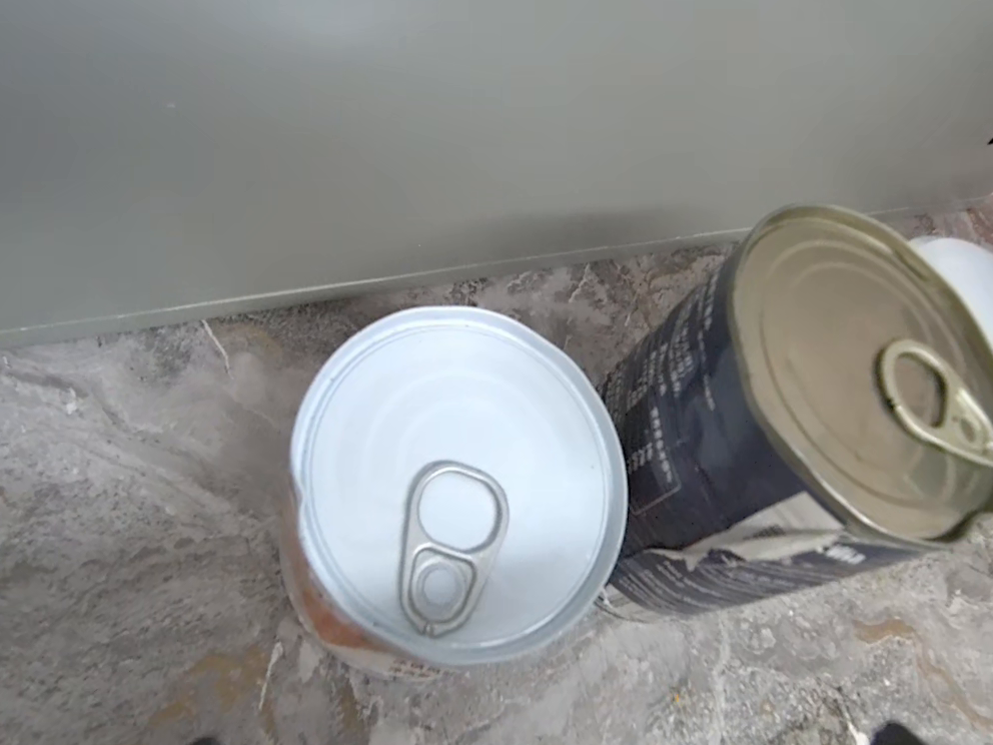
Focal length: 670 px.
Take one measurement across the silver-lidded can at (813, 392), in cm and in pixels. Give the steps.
True span ≈ 8.8 cm
Endpoints: (622, 443), (989, 346)
Span in pixels = √((989 − 622)² + (443 − 346)²) = 380 px
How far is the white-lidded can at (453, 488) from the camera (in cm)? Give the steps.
True span ≈ 7.3 cm
Endpoints: (453, 307), (453, 667)
Span in pixels = 667 − 307 = 360 px
Distance from the camera = focal length × true span / span in pixels = 670 × 7.3 / 360 = 13.6 cm
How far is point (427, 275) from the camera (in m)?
0.23
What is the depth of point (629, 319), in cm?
26.2
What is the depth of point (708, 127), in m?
0.21
